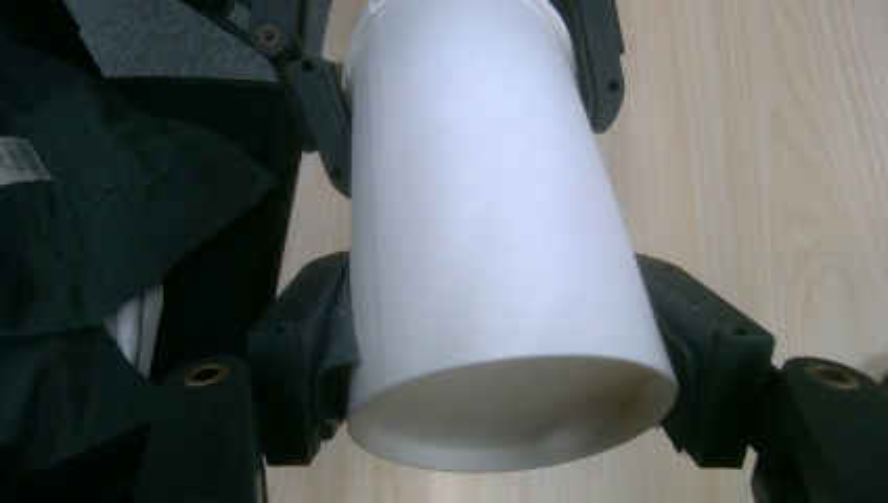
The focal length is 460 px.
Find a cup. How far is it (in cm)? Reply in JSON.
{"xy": [482, 229], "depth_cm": 7.2}
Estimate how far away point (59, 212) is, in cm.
26.7
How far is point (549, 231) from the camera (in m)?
0.073
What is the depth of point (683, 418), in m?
0.076
